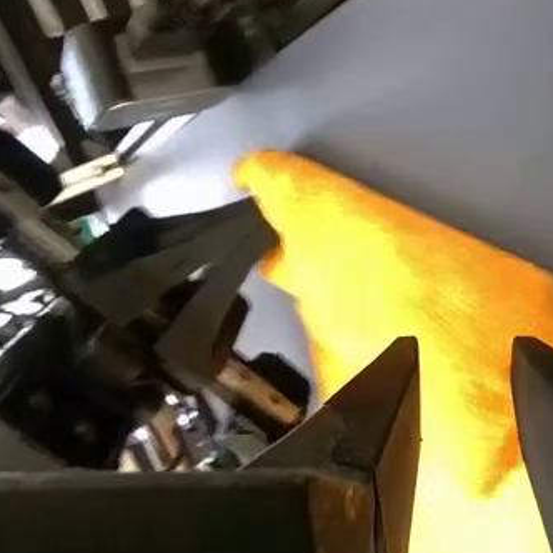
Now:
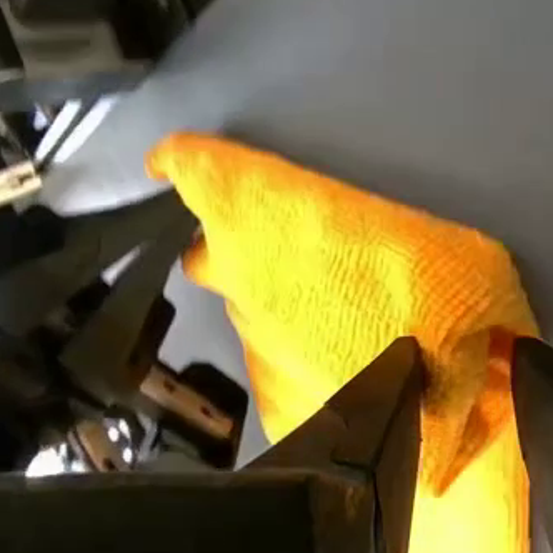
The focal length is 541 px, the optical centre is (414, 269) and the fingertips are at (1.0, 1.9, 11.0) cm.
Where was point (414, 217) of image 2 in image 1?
[474, 247]
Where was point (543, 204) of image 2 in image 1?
out of view
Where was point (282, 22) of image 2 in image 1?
[362, 63]
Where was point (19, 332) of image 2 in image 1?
[121, 322]
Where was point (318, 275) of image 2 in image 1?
[382, 288]
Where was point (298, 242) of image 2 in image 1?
[366, 258]
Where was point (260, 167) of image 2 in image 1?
[335, 189]
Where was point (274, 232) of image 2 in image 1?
[343, 247]
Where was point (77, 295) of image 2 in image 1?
[169, 292]
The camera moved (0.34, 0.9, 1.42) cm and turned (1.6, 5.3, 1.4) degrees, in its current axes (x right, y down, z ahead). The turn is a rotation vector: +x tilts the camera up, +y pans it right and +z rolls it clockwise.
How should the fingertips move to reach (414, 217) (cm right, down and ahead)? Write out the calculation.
Same point in image 1: (474, 247)
Lens distortion: small
Without the rotation = (474, 247) rotated by (-1.6, -5.3, -1.4) degrees = (423, 261)
Parallax in y = 261 - 217 = 44 px
Pixels from centre = 261 - 269 = -8 px
Depth = (focal length × move down - pixels from centre × move ahead) / parallax = (541 × 0.9 - (-8) × 1.42) / 44 = (486.9 - (-11.36)) / 44 = 498.26 / 44 = 11.3 cm
Right of the camera = (x - centre x) × depth / focal length = (414 - 414) × 11.3 / 541 = 0.0 cm
Down from the camera = (y - centre y) × depth / focal length = (217 - 269) × 11.3 / 541 = -1.1 cm
From the fingertips = (right, down, depth) - fingertips = (0.0, -1.1, 11.3) - (1.0, 1.9, 11.0) = (-1.0, -3.0, 0.3) cm
Would the fingertips close on that exact spot? no
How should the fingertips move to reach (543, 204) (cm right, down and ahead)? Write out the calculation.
Same point in image 1: out of view, so can't triangulate
Estimated depth ≈ 10.5 cm
Right of the camera = (x - centre x) × depth / focal length = (543 - 414) × 10.5 / 541 = 2.5 cm
Down from the camera = (y - centre y) × depth / focal length = (204 - 269) × 10.5 / 541 = -1.3 cm
From the fingertips = (right, down, depth) - fingertips = (2.5, -1.3, 10.5) - (1.0, 1.9, 11.0) = (1.5, -3.2, -0.5) cm
Would the fingertips close on that exact spot? no
